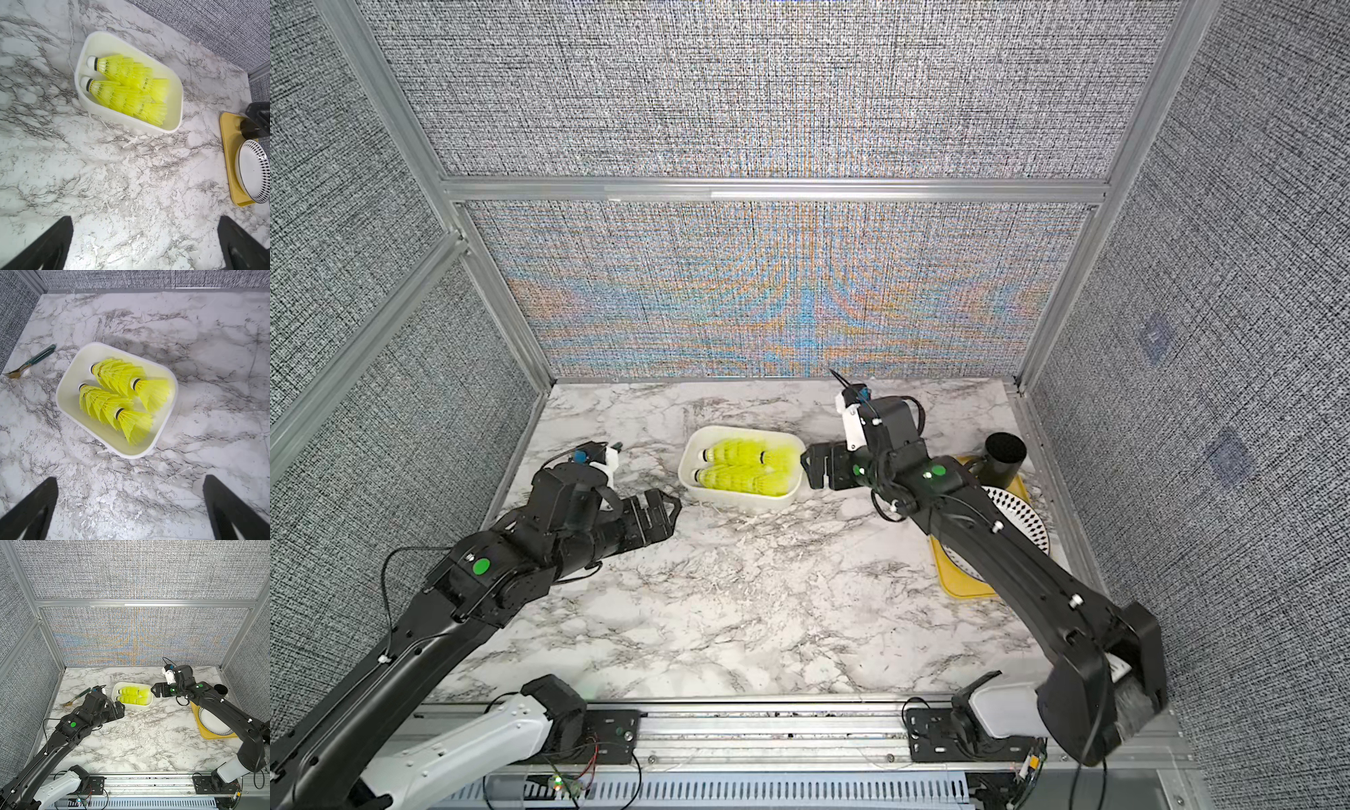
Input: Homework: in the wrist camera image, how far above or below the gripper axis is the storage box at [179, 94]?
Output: up: 0.9 cm
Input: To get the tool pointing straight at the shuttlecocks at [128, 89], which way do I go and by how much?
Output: left: 3.1 cm, up: 2.7 cm
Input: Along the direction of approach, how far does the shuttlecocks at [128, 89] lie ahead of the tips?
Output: approximately 28.1 cm
